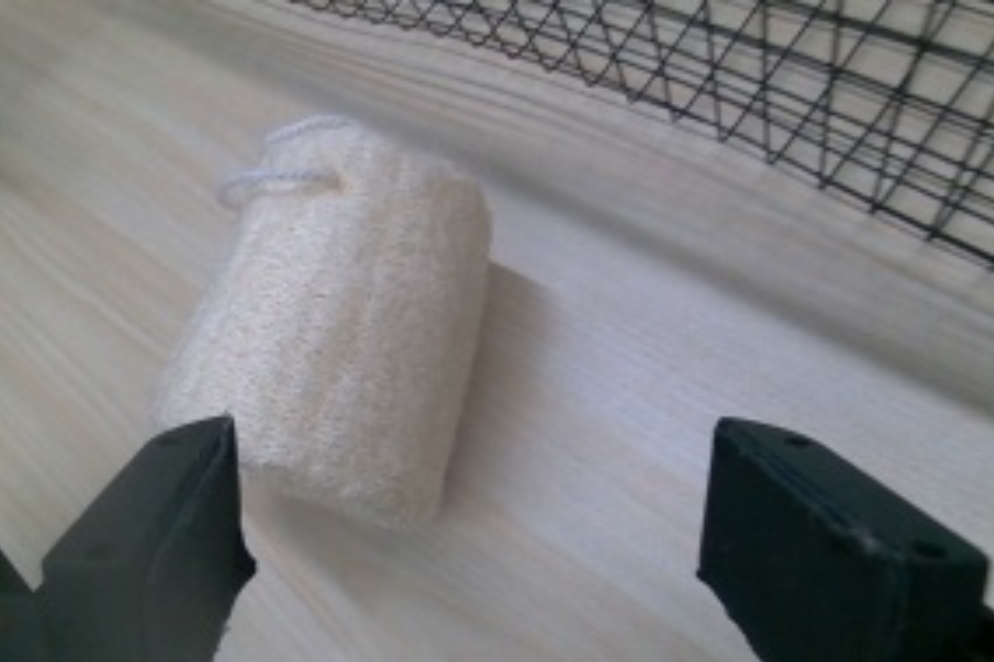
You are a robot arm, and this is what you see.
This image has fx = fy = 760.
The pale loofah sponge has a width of 0.055 m.
